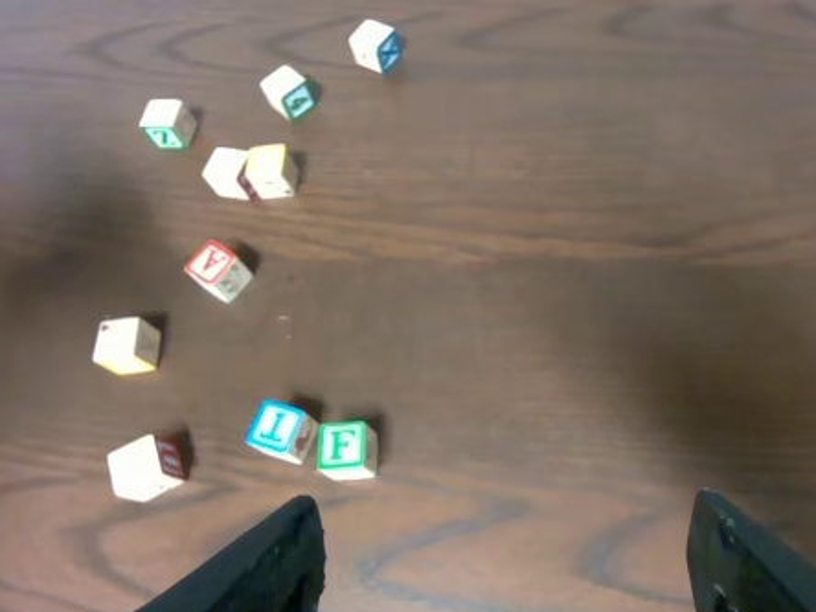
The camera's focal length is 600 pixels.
If the green block at pixel x=346, y=440's image x-coordinate (increasing rightward) were mistakenly reported using the cream-faced wooden cube at pixel x=125, y=355's, would the value be too large or too small? Too small
Between the green block at pixel x=346, y=440 and the cream-faced wooden cube at pixel x=125, y=355, which has the larger pixel column number, counting from the image's left edge: the cream-faced wooden cube at pixel x=125, y=355 or the green block at pixel x=346, y=440? The green block
